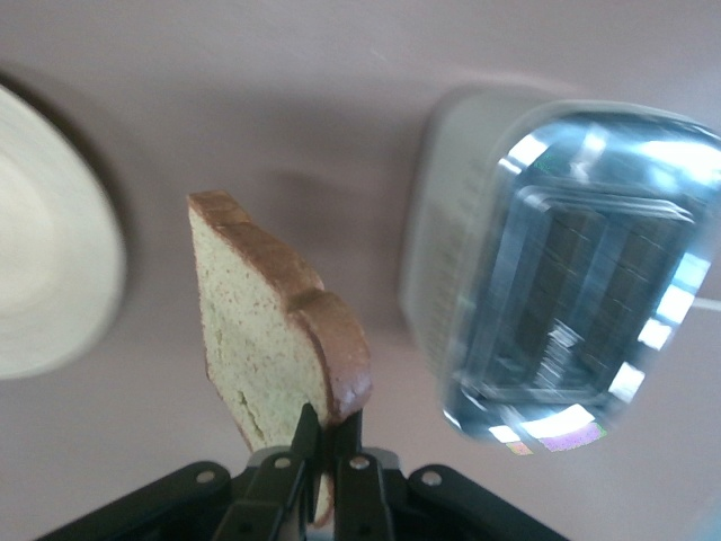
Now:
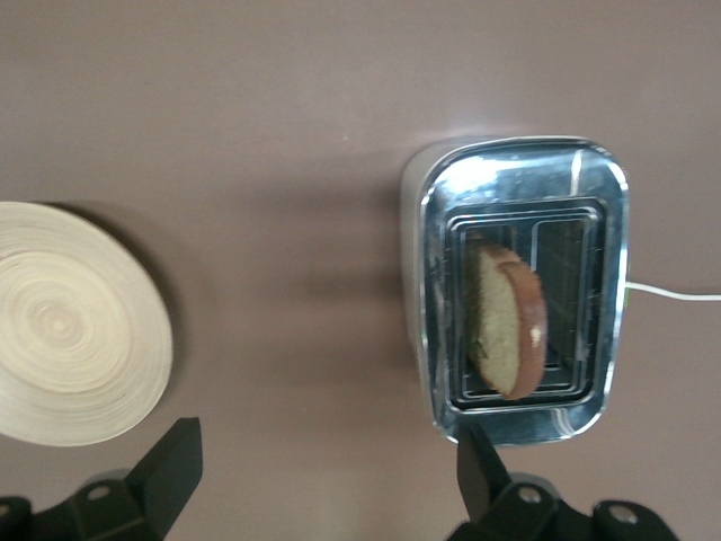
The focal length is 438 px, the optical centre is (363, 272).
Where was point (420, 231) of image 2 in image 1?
[490, 196]
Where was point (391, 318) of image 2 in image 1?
[384, 275]
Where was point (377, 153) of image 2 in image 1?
[410, 82]
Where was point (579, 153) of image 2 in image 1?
[695, 139]
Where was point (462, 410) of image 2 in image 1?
[480, 400]
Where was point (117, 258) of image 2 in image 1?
[54, 154]
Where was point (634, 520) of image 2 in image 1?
on the gripper
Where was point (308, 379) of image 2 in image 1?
hidden
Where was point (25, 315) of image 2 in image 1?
out of view
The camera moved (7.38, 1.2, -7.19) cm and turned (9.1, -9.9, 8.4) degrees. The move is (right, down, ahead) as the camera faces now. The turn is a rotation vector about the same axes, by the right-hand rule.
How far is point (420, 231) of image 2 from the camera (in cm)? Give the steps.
In image 1: (490, 196)
Lens distortion: small
With the camera's turn undone = (490, 196) rotated by (-9.1, 9.9, -8.4) degrees = (566, 239)
Parallax in x = 566 - 420 = 146 px
Pixels from centre = 566 - 363 = 203 px
Depth = (focal length × move right - pixels from centre × move ahead) / parallax = (438 × 7.38 - 203 × (-7.19)) / 146 = (3232.44 - (-1459.57)) / 146 = 4692.01 / 146 = 32.1 cm
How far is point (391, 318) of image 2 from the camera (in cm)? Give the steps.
In image 1: (384, 275)
Lens distortion: small
With the camera's turn undone = (384, 275) rotated by (-9.1, 9.9, -8.4) degrees = (467, 337)
Parallax in x = 467 - 391 = 76 px
Pixels from centre = 467 - 363 = 104 px
Depth = (focal length × move right - pixels from centre × move ahead) / parallax = (438 × 7.38 - 104 × (-7.19)) / 76 = (3232.44 - (-747.76)) / 76 = 3980.2 / 76 = 52.4 cm
